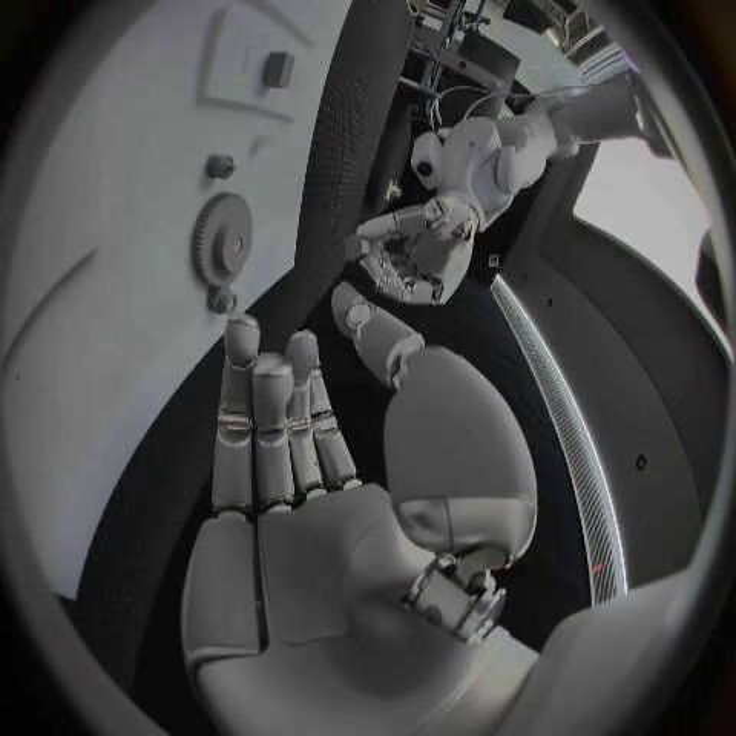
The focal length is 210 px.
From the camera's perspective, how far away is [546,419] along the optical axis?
3.830ft

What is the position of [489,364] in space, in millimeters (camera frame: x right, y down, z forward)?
(883, -17, 1270)

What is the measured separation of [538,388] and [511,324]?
2.318 ft

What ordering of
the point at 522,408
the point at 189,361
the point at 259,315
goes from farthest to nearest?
the point at 522,408 → the point at 259,315 → the point at 189,361

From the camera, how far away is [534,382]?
1394mm

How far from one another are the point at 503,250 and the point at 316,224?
8.813ft

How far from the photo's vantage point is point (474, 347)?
1.31 m

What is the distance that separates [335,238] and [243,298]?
1.070 ft

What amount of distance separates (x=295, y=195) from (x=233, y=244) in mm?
131

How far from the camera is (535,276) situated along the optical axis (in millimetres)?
1589

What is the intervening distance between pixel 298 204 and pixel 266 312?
124mm

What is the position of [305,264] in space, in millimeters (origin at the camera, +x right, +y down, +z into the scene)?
(-101, -148, 344)

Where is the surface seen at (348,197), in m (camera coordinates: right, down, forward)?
(-0.033, -0.324, 0.427)

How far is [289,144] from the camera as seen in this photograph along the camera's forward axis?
156 millimetres

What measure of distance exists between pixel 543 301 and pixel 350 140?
2106 mm

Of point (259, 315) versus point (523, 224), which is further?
point (523, 224)

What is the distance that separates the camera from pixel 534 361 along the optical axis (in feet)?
4.85

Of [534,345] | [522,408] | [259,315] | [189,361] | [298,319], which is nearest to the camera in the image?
[189,361]

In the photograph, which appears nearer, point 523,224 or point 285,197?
point 285,197

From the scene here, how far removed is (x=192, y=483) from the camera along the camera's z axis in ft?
0.57

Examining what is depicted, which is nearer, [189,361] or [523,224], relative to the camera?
[189,361]

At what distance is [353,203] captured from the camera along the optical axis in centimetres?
48.0

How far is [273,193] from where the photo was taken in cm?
17.4
